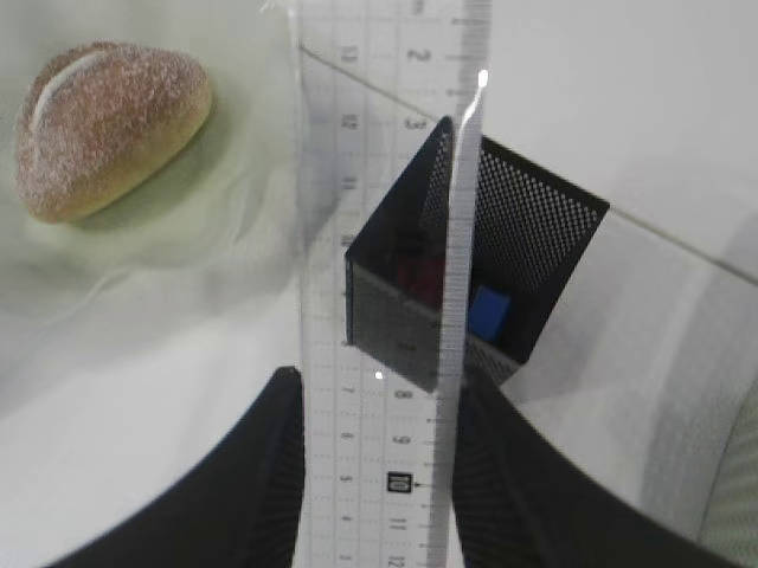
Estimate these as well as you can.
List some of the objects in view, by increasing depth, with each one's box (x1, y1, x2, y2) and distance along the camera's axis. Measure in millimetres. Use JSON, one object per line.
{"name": "red object", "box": [396, 257, 445, 309], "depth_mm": 103}
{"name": "black mesh pen holder", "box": [346, 118, 609, 390], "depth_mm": 250}
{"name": "bread roll", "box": [15, 43, 212, 224], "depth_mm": 275}
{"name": "blue object", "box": [468, 286, 512, 342], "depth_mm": 278}
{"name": "white plastic bag", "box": [0, 0, 298, 320], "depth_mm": 325}

